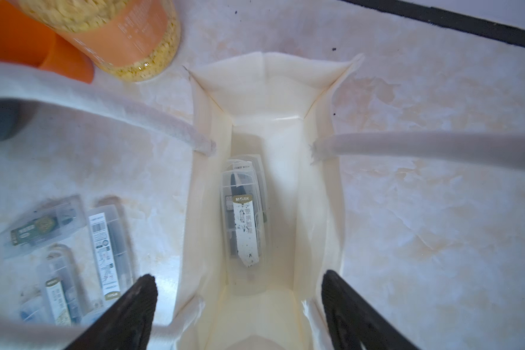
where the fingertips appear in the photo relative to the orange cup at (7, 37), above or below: below
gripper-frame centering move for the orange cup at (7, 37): 32.1 centimetres to the left, 12.1 centimetres up
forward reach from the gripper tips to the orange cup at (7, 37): 25.6 centimetres
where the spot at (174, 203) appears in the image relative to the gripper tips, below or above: above
